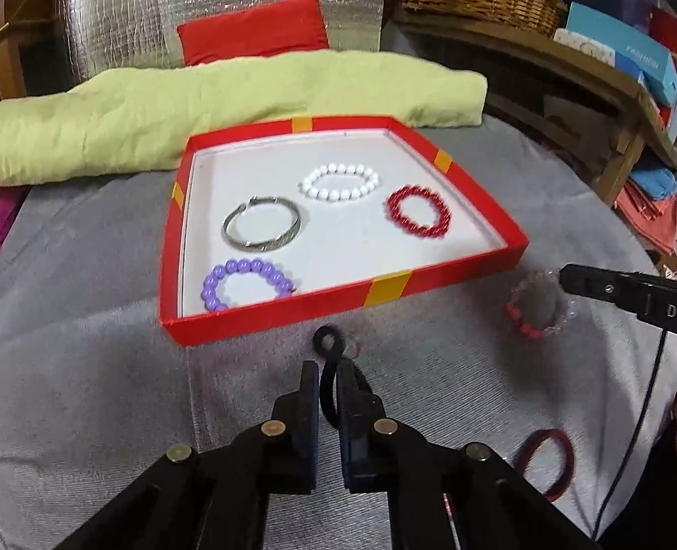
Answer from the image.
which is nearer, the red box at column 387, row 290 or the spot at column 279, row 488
The spot at column 279, row 488

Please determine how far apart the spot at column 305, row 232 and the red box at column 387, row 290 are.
Roughly 8.5 centimeters

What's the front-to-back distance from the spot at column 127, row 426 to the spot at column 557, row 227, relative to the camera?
Roughly 15.9 centimeters

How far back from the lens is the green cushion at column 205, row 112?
Roughly 29.7 centimeters

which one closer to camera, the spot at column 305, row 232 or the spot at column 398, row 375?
The spot at column 398, row 375

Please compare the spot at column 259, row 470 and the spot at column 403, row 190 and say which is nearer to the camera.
The spot at column 259, row 470

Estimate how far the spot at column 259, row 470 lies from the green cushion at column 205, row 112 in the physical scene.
Roughly 36.6 centimeters

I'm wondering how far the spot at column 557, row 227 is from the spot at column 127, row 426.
Roughly 43.6 centimeters

